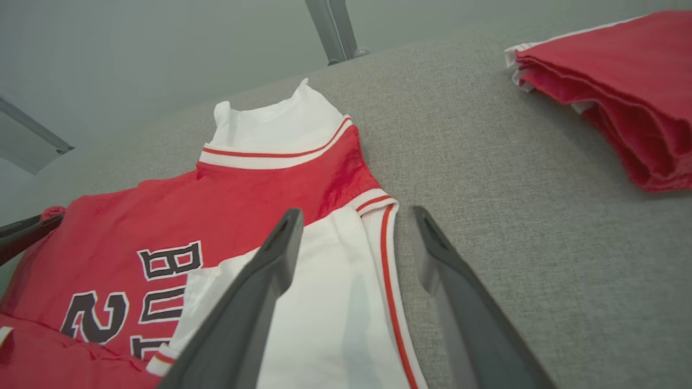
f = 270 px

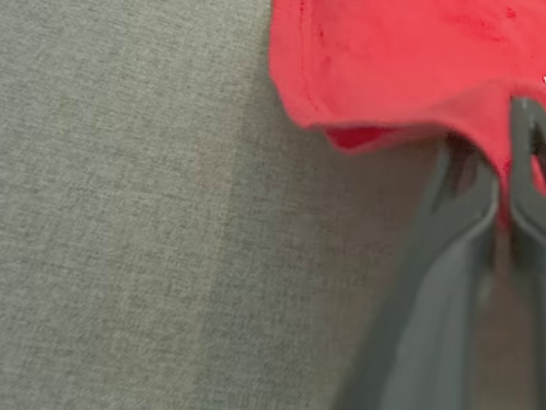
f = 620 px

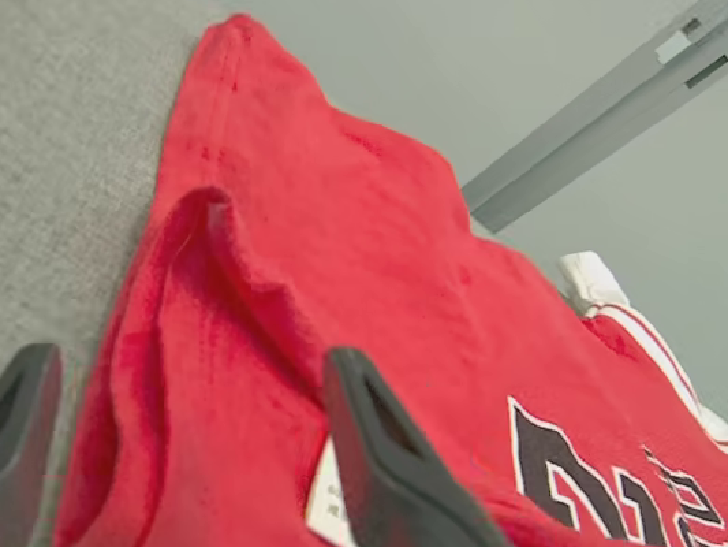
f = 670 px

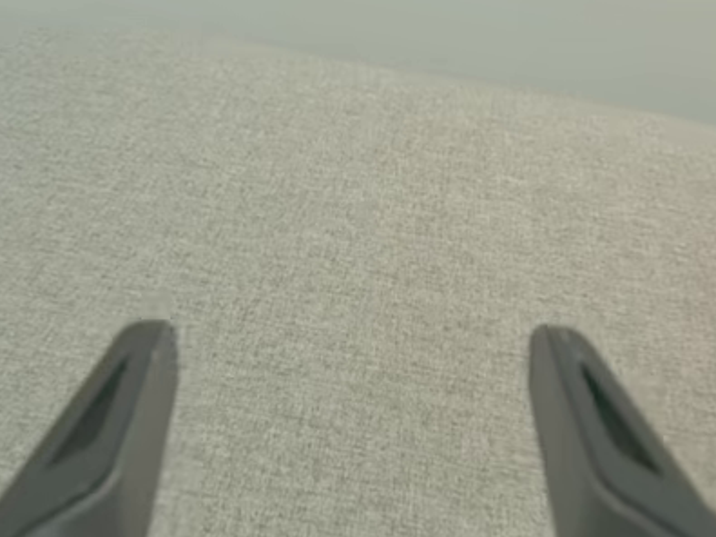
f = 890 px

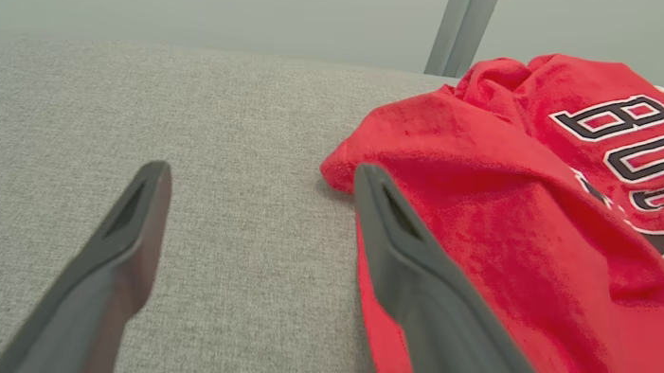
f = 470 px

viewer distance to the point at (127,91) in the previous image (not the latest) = 37.6 cm
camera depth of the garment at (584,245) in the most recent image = 21.5 cm
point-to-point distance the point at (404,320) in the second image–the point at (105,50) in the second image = 20.3 cm
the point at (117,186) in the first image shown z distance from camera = 31.3 cm
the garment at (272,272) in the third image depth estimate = 15.7 cm
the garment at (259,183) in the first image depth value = 22.1 cm
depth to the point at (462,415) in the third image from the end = 22.0 cm
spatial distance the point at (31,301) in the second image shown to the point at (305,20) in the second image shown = 14.8 cm
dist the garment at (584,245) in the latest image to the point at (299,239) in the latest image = 12.3 cm
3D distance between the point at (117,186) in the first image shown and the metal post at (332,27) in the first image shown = 50.0 cm
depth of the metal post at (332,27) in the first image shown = 57.1 cm
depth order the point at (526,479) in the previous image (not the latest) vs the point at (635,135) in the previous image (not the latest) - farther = The point at (635,135) in the previous image (not the latest)
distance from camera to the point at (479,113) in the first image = 21.1 cm
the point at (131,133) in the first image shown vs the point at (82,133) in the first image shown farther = The point at (82,133) in the first image shown
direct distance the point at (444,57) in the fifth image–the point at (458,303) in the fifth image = 73.9 cm
